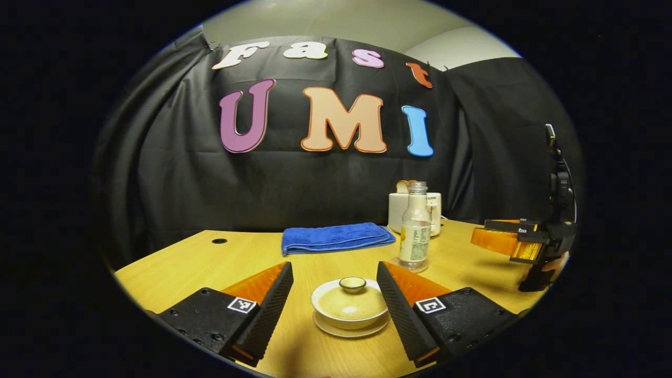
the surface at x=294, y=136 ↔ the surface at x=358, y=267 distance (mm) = 539
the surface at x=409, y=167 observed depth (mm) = 686
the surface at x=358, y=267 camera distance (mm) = 340
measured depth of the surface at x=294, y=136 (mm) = 590
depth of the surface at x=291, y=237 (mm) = 495
